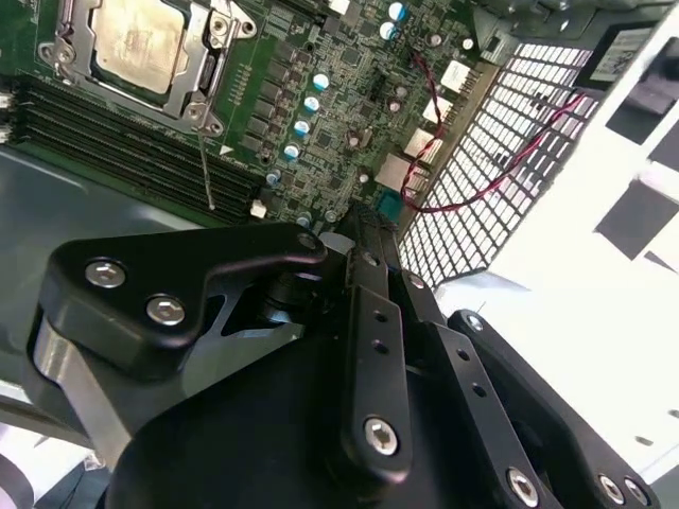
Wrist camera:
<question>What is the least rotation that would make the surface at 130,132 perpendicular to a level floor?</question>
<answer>87 degrees</answer>
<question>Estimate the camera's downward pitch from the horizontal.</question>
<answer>60 degrees</answer>
